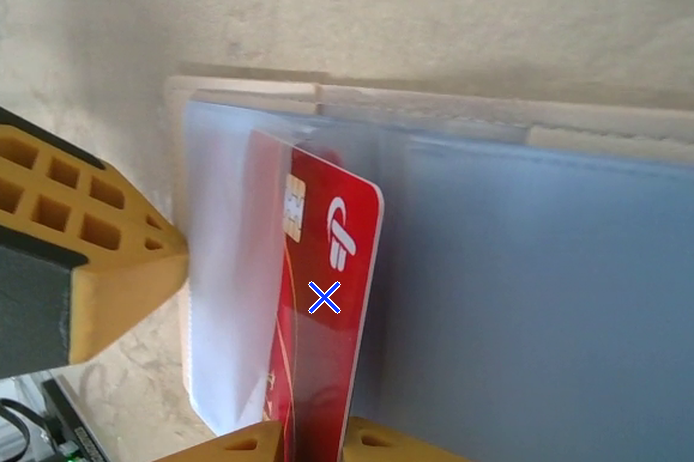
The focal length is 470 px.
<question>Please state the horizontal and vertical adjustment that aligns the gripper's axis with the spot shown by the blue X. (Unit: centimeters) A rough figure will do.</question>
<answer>Right 0 cm, up 3 cm.</answer>
